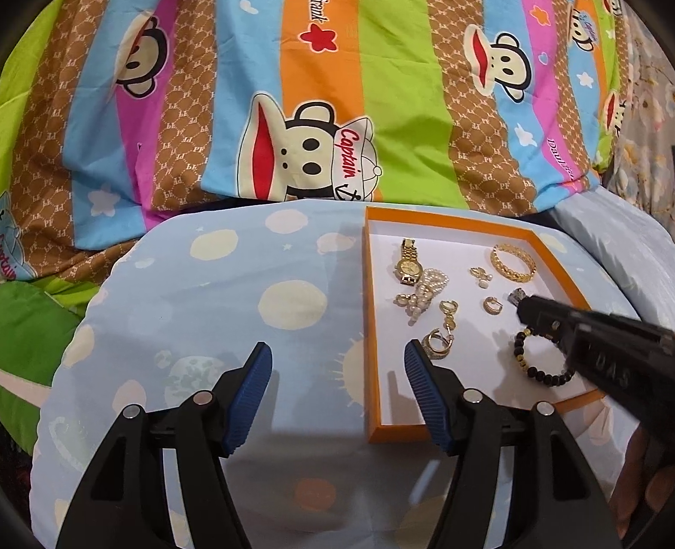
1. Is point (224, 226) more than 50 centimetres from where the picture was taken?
no
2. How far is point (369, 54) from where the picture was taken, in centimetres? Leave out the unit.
33.2
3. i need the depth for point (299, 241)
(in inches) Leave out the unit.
9.9
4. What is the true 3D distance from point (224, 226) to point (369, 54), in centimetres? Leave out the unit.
37.2
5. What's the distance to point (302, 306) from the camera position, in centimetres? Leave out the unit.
19.1
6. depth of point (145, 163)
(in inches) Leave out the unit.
13.3
